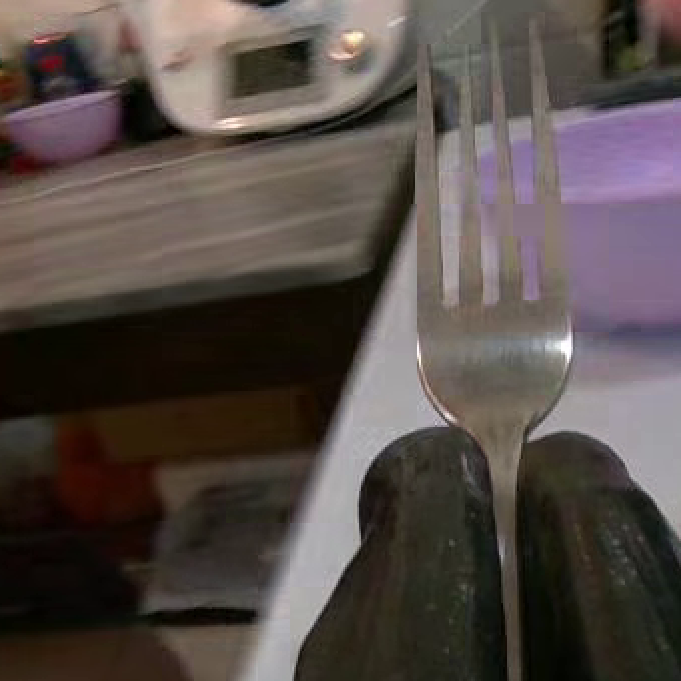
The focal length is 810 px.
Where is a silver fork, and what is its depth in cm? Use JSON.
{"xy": [494, 358], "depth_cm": 11.5}
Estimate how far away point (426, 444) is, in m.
0.092
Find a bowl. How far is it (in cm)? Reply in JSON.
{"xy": [68, 128], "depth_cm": 91.6}
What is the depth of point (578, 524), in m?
0.073
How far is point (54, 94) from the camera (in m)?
1.009
